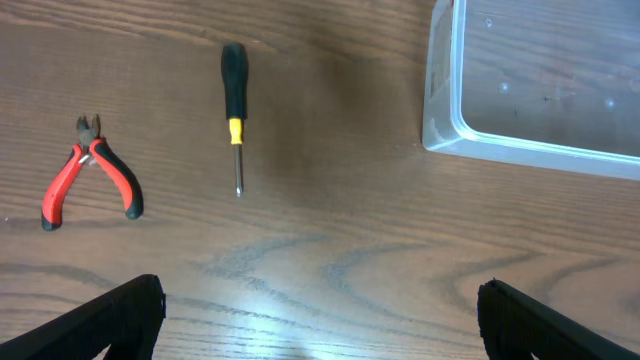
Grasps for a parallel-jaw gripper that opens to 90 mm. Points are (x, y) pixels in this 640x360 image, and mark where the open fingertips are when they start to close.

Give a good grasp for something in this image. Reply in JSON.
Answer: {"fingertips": [[219, 100], [251, 96]]}

